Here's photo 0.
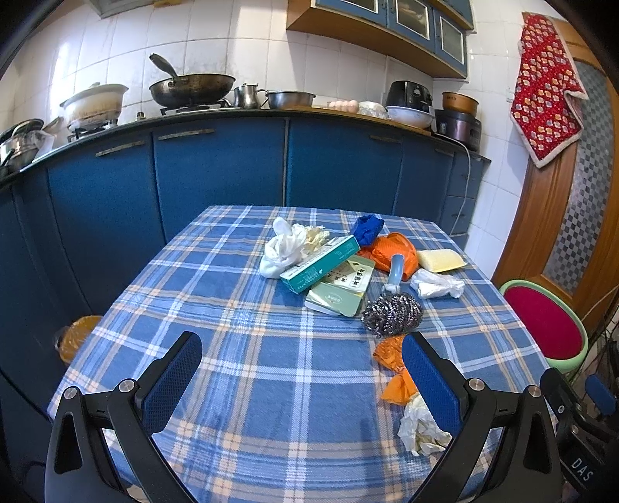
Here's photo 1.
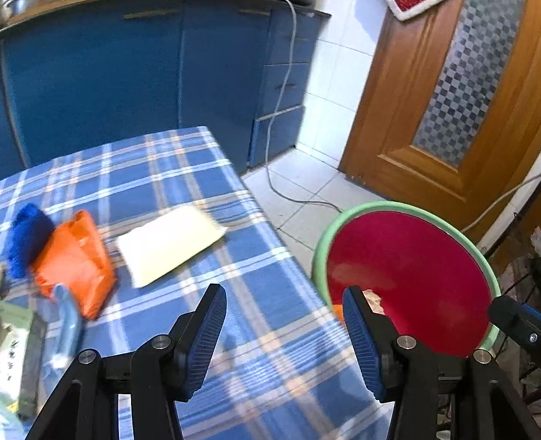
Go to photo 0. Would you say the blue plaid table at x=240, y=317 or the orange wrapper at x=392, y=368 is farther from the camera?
the blue plaid table
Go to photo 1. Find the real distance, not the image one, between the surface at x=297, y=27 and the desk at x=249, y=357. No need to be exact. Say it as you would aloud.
one hundred fifteen centimetres
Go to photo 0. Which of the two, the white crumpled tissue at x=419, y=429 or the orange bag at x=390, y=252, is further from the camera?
the orange bag
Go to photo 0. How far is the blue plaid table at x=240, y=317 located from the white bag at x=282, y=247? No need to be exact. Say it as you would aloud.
nine centimetres
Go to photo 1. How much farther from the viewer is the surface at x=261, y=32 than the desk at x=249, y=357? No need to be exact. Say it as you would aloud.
sixty-one centimetres
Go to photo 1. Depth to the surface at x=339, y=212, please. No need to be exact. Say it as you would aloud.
one hundred sixteen centimetres
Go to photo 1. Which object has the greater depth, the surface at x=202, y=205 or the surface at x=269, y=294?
the surface at x=202, y=205
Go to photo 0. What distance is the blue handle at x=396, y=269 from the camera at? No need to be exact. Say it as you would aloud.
thirty centimetres
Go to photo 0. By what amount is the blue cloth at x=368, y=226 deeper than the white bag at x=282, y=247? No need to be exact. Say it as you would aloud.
eight centimetres
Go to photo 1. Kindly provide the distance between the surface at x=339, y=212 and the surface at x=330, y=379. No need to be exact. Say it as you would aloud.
one hundred four centimetres
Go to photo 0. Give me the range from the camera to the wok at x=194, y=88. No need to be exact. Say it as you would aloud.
fifty-five centimetres
